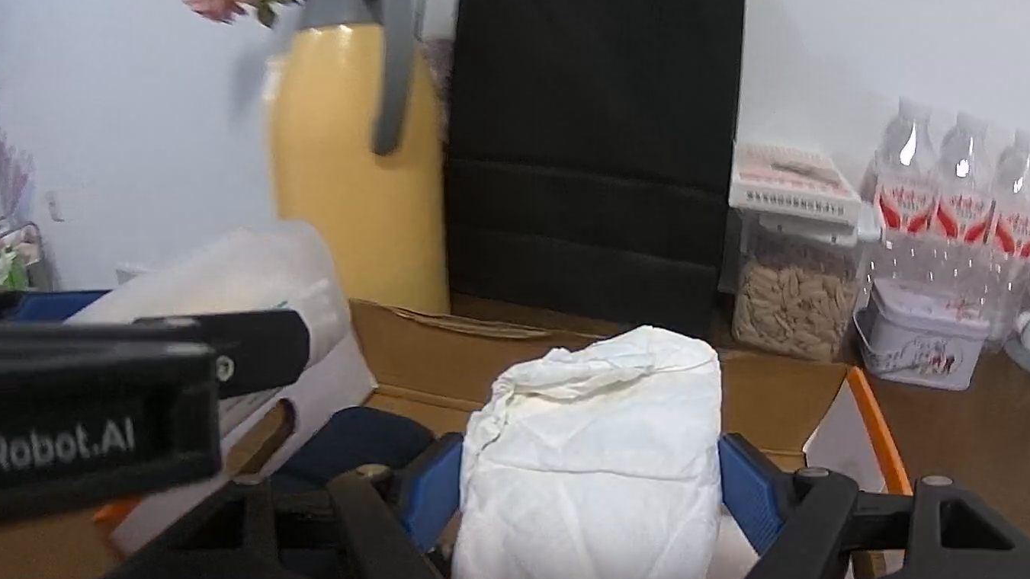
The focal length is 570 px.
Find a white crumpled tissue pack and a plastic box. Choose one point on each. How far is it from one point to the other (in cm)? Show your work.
White crumpled tissue pack: pixel (595, 448), depth ~ 11.8 cm
Plastic box: pixel (235, 287), depth ~ 12.2 cm
Offset in the image plane ~ 9.7 cm
Depth offset = 12.2 - 11.8 = 0.4 cm
Straight-line distance = sqrt(offset in the image plane**2 + depth offset**2) = sqrt(9.7**2 + 0.4**2) = 9.7 cm
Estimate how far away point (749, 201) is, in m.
0.387
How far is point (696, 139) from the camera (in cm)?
42.2
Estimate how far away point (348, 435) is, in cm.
27.5
